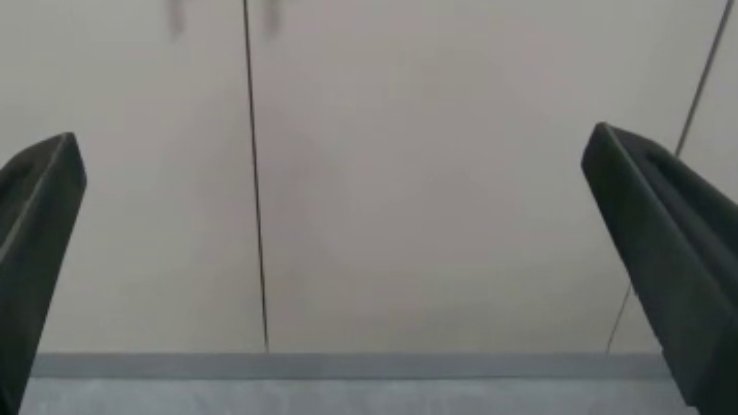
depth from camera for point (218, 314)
around 75.1 cm
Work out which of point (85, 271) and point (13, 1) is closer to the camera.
point (13, 1)
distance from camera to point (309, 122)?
around 61.4 cm
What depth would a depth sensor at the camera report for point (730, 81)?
around 62.8 cm
